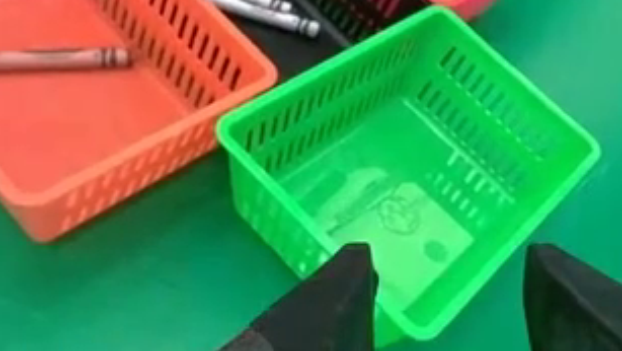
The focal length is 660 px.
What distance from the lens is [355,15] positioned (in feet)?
1.210

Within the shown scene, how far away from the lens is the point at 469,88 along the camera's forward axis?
33.8 centimetres

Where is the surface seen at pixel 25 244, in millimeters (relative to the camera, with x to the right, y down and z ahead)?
(-110, 27, 270)

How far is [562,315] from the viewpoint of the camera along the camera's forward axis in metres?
0.085

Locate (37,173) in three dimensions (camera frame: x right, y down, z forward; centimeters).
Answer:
(-11.0, -0.1, 28.3)

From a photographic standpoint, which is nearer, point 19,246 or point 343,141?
point 19,246

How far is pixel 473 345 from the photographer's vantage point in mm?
295

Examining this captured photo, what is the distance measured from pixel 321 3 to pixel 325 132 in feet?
0.316

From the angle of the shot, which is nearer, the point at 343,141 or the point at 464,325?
the point at 464,325

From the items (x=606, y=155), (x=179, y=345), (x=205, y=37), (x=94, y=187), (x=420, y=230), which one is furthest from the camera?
(x=606, y=155)

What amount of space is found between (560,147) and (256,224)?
15.4 centimetres

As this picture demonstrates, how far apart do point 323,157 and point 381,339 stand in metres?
0.104

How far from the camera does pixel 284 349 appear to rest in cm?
7.1

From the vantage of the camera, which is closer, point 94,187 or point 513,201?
point 94,187

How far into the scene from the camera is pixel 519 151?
0.334m

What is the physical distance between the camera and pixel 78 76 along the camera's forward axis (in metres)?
0.312

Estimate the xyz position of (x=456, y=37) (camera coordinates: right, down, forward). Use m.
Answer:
(0.075, -0.071, 0.330)

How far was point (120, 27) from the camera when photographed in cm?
32.8

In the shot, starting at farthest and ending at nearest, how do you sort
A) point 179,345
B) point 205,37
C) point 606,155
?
point 606,155 > point 205,37 > point 179,345

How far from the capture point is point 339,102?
0.314 meters

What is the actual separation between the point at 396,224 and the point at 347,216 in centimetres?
2.5

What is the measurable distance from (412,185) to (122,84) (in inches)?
5.82

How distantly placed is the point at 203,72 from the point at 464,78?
0.134m
